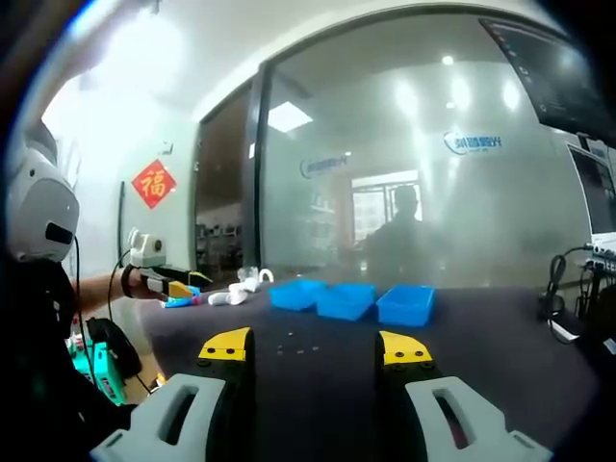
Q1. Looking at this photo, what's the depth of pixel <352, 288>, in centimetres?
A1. 59.6

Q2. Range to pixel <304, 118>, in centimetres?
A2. 90.8

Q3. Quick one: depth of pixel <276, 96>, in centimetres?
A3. 101.7

